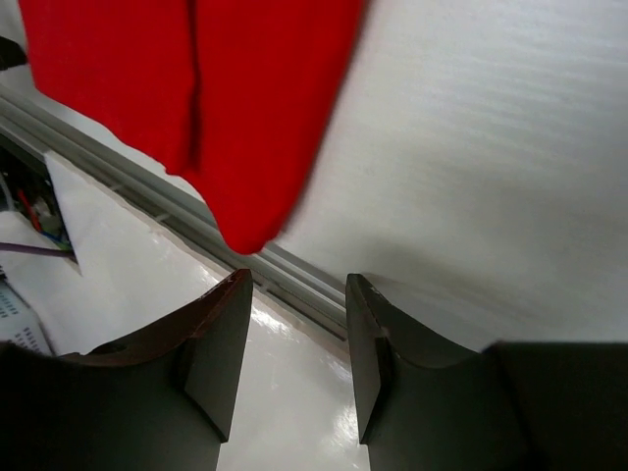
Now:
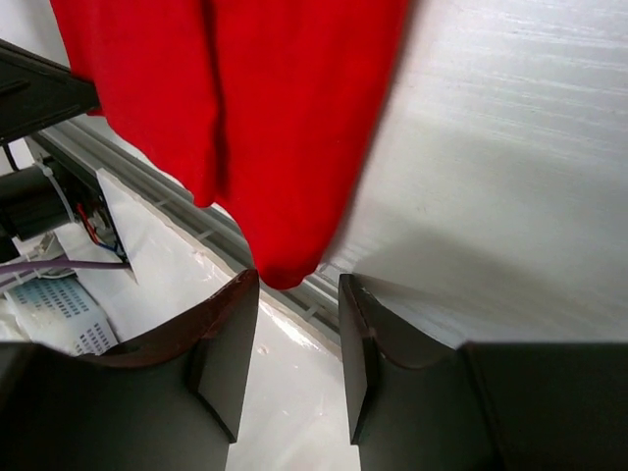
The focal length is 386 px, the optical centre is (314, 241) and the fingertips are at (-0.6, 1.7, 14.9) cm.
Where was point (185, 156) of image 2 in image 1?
[157, 127]
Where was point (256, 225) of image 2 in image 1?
[224, 196]
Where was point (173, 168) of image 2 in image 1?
[139, 140]
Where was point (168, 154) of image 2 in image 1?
[134, 126]
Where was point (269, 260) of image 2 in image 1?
[235, 229]
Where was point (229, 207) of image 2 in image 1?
[195, 181]
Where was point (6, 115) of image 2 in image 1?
out of view
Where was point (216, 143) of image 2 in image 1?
[192, 114]
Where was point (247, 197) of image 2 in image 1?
[216, 169]
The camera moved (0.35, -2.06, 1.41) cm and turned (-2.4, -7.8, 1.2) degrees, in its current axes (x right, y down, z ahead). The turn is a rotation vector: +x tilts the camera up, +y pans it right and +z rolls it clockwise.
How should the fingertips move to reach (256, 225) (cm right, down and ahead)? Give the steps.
In image 1: (224, 196)
Lens distortion: small
Corrected for the turn = (224, 196) rotated by (2.4, 7.8, -1.2) degrees = (277, 182)
Shift in y = 182 - 225 = -43 px
Pixels from centre = 182 - 241 = -59 px
Depth = (focal length × move down - pixels from centre × move ahead) / shift = (386 × (-2.06) - (-59) × 1.41) / (-43) = (-795.16 - (-83.19)) / (-43) = -711.97 / (-43) = 16.6 cm
Right of the camera = (x - centre x) × depth / focal length = (256 - 314) × 16.6 / 386 = -2.5 cm
Down from the camera = (y - centre y) × depth / focal length = (225 - 241) × 16.6 / 386 = -0.7 cm
From the fingertips = (right, down, depth) - fingertips = (-2.5, -0.7, 16.6) - (-0.6, 1.7, 14.9) = (-1.9, -2.4, 1.7) cm
Between the fingers? no
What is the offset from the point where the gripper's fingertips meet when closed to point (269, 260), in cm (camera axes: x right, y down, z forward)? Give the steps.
In image 1: (235, 229)
Lens distortion: small
Corrected for the turn = (235, 229) rotated by (2.4, 7.8, -1.2) degrees = (288, 214)
Shift in y = 214 - 260 = -46 px
Pixels from centre = 214 - 241 = -27 px
Depth = (focal length × move down - pixels from centre × move ahead) / shift = (386 × (-2.06) - (-27) × 1.41) / (-46) = (-795.16 - (-38.07)) / (-46) = -757.09 / (-46) = 16.5 cm
Right of the camera = (x - centre x) × depth / focal length = (269 - 314) × 16.5 / 386 = -1.9 cm
Down from the camera = (y - centre y) × depth / focal length = (260 - 241) × 16.5 / 386 = 0.8 cm
From the fingertips = (right, down, depth) - fingertips = (-1.9, 0.8, 16.5) - (-0.6, 1.7, 14.9) = (-1.3, -0.9, 1.6) cm
Between the fingers? no
